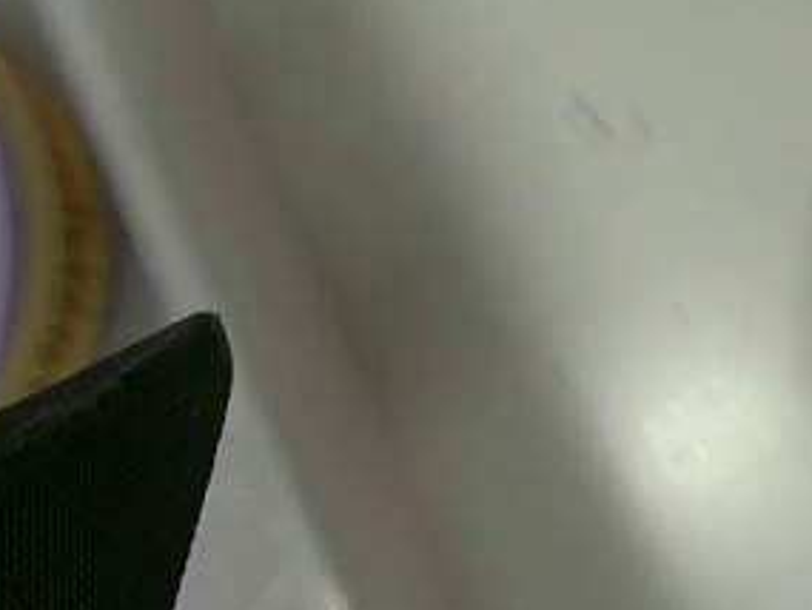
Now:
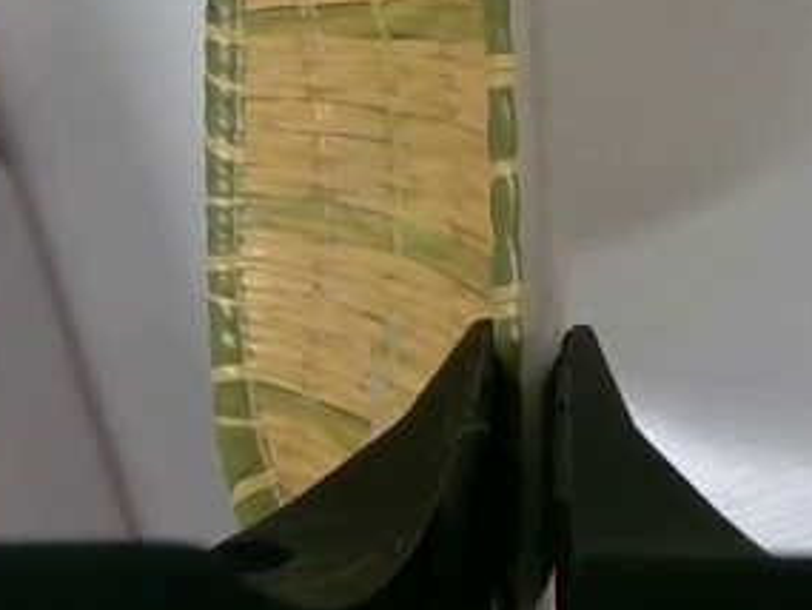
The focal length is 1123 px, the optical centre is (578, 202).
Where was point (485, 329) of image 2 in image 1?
on the gripper
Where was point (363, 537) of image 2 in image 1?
on the gripper
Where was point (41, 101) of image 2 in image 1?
out of view
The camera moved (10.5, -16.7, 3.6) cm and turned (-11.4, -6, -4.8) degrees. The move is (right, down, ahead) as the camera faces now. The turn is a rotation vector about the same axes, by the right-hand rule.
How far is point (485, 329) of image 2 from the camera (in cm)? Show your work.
Same point in image 1: it moves with the camera, so can't triangulate
Depth by eye: about 13.9 cm
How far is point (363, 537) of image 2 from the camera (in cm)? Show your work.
Same point in image 1: it moves with the camera, so can't triangulate
Depth by eye: about 7.9 cm
